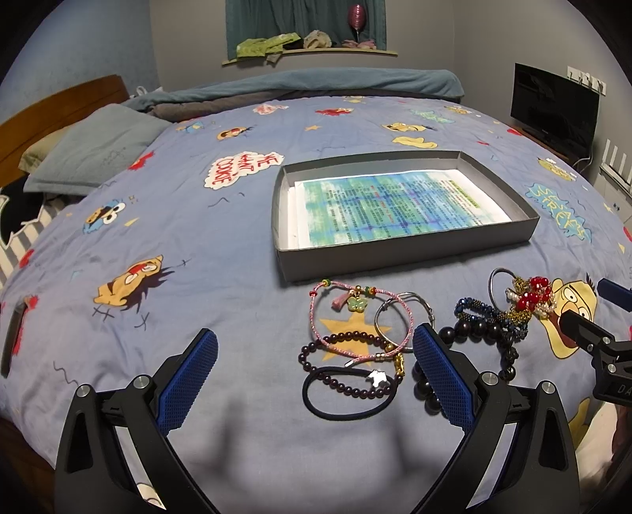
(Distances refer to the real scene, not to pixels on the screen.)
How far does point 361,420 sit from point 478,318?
12.2 cm

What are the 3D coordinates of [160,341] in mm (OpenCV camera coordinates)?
(-135, 69, 172)

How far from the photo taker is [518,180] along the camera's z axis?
0.324m

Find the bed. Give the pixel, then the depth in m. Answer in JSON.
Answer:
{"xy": [221, 245], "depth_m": 0.263}

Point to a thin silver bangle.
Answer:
(403, 316)

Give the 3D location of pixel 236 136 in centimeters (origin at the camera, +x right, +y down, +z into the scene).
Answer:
(-22.3, -35.1, 59.4)

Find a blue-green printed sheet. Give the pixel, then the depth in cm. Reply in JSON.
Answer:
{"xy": [389, 206], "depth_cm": 28.2}

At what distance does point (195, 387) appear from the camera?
80 mm

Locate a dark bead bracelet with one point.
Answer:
[344, 340]

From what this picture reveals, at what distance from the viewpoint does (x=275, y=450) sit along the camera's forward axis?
12.3 cm

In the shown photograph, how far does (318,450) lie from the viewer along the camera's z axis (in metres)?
0.123

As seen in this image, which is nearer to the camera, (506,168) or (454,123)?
(506,168)

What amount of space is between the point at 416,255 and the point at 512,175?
1.177 ft

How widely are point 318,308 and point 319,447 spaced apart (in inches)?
4.22

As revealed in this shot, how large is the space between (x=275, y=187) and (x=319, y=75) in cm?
106.2

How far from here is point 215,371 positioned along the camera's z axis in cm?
15.8

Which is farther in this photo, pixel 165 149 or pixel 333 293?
pixel 165 149

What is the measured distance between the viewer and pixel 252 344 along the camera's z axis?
0.174m

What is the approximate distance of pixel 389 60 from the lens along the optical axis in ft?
5.445

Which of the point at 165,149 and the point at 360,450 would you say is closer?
the point at 360,450

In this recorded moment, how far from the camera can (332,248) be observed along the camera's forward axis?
18.9cm
